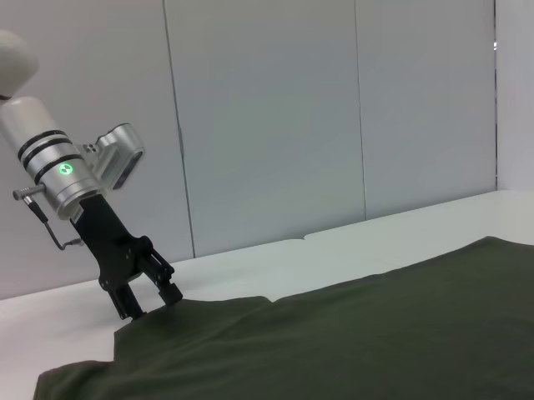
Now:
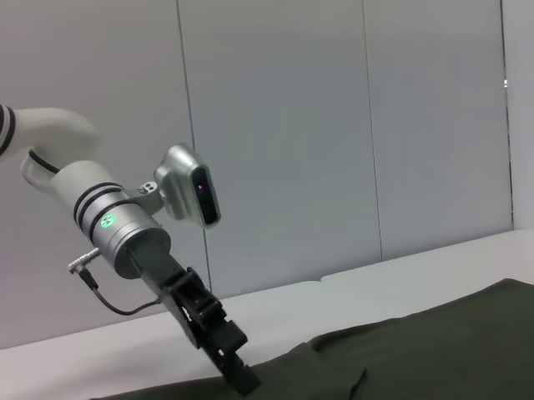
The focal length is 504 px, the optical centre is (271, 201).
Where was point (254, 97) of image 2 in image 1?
[238, 50]
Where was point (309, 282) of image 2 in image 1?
[290, 241]
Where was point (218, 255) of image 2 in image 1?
[200, 212]
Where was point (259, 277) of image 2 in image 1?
[241, 234]
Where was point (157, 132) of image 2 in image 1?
[136, 84]
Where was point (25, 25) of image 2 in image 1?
out of view
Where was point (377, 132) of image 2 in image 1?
[364, 90]
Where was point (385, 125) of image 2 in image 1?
[372, 82]
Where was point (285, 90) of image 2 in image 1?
[270, 43]
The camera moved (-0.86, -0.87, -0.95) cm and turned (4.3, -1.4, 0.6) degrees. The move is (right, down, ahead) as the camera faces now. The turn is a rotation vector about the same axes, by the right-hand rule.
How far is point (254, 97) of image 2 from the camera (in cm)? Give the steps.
Same point in image 1: (238, 50)
Lens distortion: small
Without the rotation = (238, 50) rotated by (-4.3, 1.4, -0.6) degrees = (250, 91)
Disparity in y = 91 − 97 = -6 px, too small to triangulate
Depth by eye ≈ 93.5 cm
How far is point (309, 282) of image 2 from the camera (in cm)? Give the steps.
Same point in image 1: (290, 241)
Lens distortion: small
Without the rotation = (290, 241) rotated by (-4.3, 1.4, -0.6) degrees = (303, 279)
Disparity in x = 303 − 309 = -6 px, too small to triangulate
Depth by eye ≈ 96.5 cm
